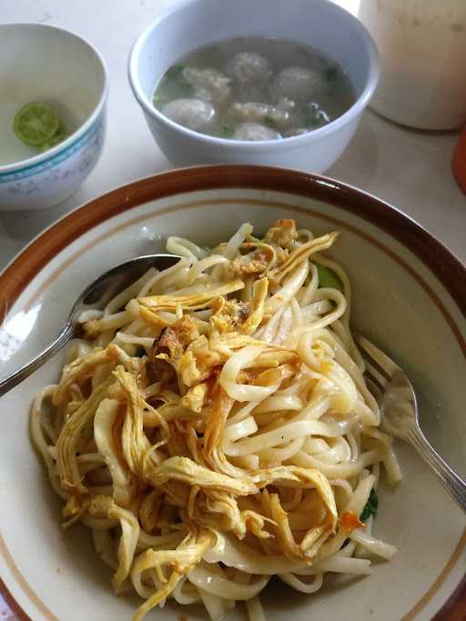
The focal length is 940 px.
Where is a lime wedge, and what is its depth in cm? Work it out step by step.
Pixel: (35, 124)
Endpoints: (15, 133), (57, 115)
Span in the image = sqrt((57 - 15)^2 + (133 - 115)^2) = 46 px
Physical span: about 2.5 cm
Distance from the camera = focal length * physical span / span in the image = 940 * 2.5 / 46 = 51.1 cm
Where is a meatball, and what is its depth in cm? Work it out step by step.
Pixel: (298, 84)
Endpoints: (272, 85), (325, 83)
Span in the image = sqrt((325 - 272)^2 + (85 - 83)^2) = 53 px
Physical span: about 2.9 cm
Distance from the camera = focal length * physical span / span in the image = 940 * 2.9 / 53 = 51.4 cm
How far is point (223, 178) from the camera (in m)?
0.45
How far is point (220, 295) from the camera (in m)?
0.43
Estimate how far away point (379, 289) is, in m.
0.44
